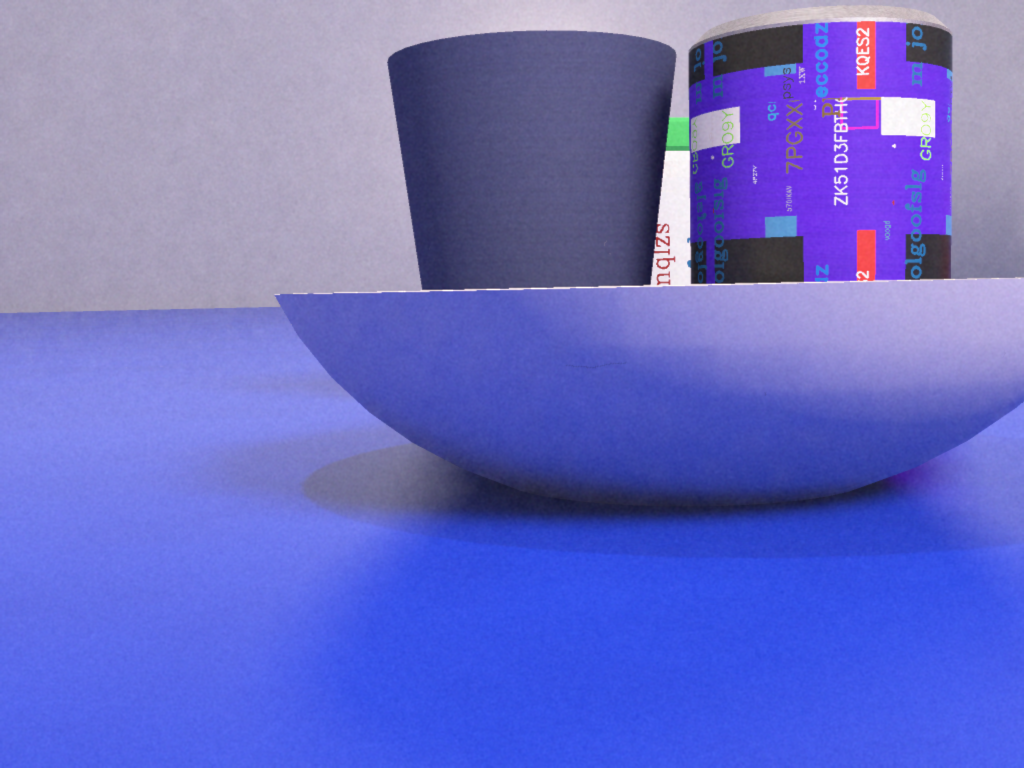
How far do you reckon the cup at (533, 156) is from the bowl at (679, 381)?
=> approx 189mm
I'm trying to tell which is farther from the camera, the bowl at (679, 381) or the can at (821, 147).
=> Probably the can.
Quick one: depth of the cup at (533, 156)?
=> The cup at (533, 156) sits about 347mm away.
